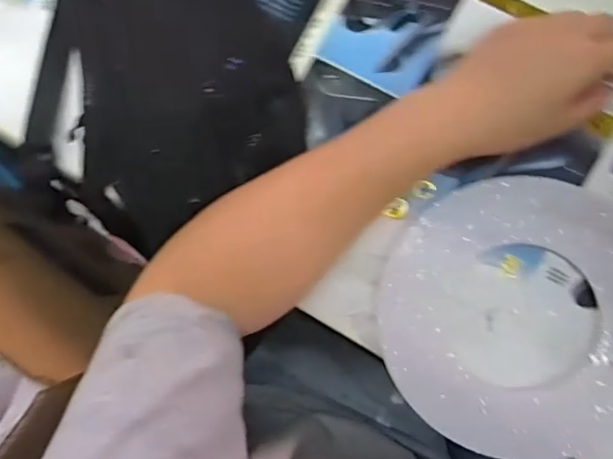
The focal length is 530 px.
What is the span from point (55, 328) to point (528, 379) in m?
0.35

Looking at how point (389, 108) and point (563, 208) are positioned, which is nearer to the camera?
point (389, 108)

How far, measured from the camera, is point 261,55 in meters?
0.40

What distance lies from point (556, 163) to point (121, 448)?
0.34m

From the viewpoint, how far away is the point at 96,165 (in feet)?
1.33

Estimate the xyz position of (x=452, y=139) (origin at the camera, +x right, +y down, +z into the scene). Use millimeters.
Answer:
(92, -58, 346)

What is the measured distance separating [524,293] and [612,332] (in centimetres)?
6.3

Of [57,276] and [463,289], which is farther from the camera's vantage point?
[57,276]

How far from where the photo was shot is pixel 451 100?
1.109 ft

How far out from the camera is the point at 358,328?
0.40 metres

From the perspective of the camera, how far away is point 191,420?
26.6 cm

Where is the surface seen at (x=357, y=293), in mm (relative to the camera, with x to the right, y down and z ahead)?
(37, 48, 398)

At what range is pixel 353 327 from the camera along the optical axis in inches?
15.76

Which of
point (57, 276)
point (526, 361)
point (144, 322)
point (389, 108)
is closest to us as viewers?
point (144, 322)

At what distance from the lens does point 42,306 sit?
1.349 feet

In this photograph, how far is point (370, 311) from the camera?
39.5cm

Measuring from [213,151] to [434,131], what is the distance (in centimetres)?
15.6

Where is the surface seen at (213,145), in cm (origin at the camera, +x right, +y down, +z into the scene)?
(-7.0, -6.2, 38.6)

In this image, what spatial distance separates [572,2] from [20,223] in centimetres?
53.5

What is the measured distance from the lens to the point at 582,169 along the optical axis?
1.288ft

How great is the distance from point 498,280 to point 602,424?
0.12 m

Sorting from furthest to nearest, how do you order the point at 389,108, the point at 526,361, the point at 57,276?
the point at 57,276, the point at 526,361, the point at 389,108
